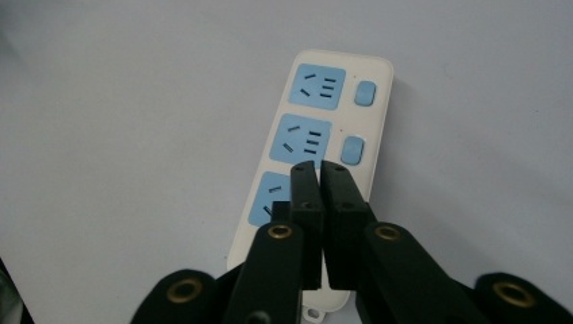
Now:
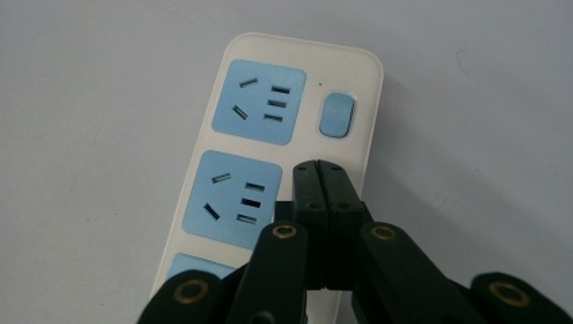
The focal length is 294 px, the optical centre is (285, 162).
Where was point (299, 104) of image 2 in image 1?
[341, 87]
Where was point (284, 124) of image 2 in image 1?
[332, 99]
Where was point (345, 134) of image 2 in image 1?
[370, 104]
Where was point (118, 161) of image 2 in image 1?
[215, 132]
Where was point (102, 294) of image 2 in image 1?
[202, 216]
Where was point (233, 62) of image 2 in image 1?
[300, 65]
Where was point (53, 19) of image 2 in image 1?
[173, 47]
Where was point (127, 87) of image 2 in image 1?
[222, 86]
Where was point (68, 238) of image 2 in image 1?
[179, 180]
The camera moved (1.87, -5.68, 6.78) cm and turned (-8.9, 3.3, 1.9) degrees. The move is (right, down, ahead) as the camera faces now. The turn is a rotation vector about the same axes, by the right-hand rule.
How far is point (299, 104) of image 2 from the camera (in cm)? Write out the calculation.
Match in image 1: (341, 87)
Lens distortion: small
With the camera's turn undone = (341, 87) rotated by (8.9, -3.3, -1.9) degrees = (323, 35)
Shift in y = 35 − 104 = -69 px
Pixels from centre = 35 − 162 = -127 px
Depth = (focal length × move down − pixels from centre × move ahead) ÷ shift = (294 × (-5.68) − (-127) × 6.78) ÷ (-69) = (-1669.92 − (-861.06)) ÷ (-69) = -808.86 ÷ (-69) = 11.7 cm
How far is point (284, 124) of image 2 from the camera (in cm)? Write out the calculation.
Match in image 1: (332, 99)
Lens distortion: small
With the camera's turn undone = (332, 99) rotated by (8.9, -3.3, -1.9) degrees = (314, 49)
Shift in y = 49 − 124 = -75 px
Pixels from centre = 49 − 162 = -113 px
Depth = (focal length × move down − pixels from centre × move ahead) ÷ shift = (294 × (-5.68) − (-113) × 6.78) ÷ (-75) = (-1669.92 − (-766.14)) ÷ (-75) = -903.78 ÷ (-75) = 12.1 cm
